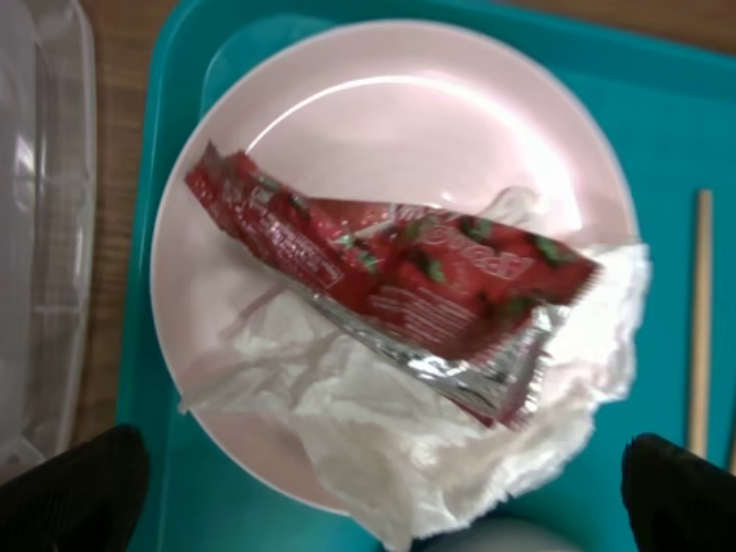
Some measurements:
Estimate the distance between the camera and the point at (164, 381). I need it in cm.
Roughly 19.5 cm
I'd like the distance from the camera to the point at (727, 174). I need it in cm.
Roughly 22.6 cm
How far away does the point at (262, 327) sit from the point where this was shot (cm)?
Roughly 18.1 cm
The point at (384, 480) and the point at (561, 207): which one is nearer to the camera?
The point at (384, 480)
distance from camera to the point at (322, 241) (cm)?
Roughly 15.3 cm
